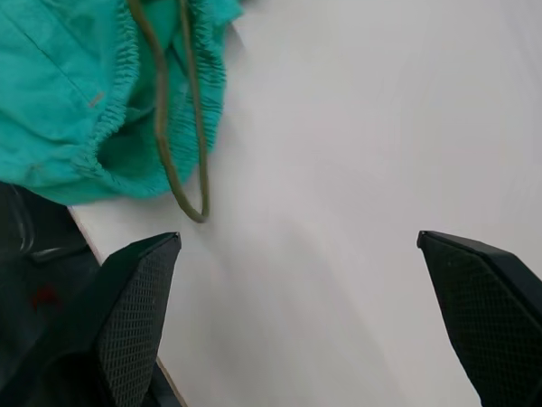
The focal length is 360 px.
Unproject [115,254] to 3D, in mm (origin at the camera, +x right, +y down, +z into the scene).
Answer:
(-35, 11, 78)

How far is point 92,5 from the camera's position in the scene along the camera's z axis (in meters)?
0.154

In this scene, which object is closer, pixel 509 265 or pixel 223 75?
pixel 509 265

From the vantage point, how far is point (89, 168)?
151 millimetres

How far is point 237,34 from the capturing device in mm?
206

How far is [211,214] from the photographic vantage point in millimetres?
194

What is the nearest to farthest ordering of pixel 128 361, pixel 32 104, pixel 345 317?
pixel 128 361 → pixel 32 104 → pixel 345 317

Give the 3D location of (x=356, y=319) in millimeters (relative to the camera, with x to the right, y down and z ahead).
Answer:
(53, 73, 222)

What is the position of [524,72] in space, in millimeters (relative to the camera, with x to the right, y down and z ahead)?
(233, -120, 330)

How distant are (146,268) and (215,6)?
0.156m

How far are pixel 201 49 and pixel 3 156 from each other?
103 millimetres

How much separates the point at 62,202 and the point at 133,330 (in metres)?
0.115

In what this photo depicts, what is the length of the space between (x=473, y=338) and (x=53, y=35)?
0.646 feet

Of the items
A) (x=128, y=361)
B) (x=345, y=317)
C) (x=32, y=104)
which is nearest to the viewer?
(x=128, y=361)

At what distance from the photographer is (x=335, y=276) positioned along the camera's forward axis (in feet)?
0.732

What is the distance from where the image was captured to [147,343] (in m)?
0.073

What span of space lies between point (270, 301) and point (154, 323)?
0.134 meters

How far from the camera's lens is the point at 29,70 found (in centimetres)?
15.9

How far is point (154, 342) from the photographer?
7.7 centimetres

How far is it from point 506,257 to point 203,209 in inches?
5.56

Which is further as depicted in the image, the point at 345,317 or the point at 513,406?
the point at 345,317

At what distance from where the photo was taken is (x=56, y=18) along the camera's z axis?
0.525ft

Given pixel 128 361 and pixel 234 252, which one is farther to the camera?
pixel 234 252
